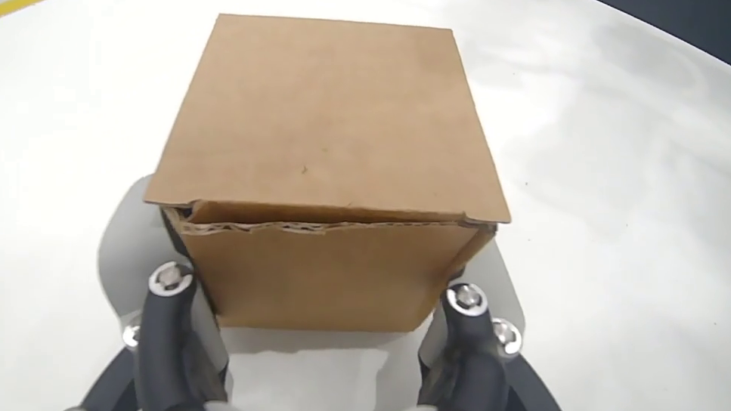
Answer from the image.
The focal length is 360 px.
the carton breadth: 0.08 m
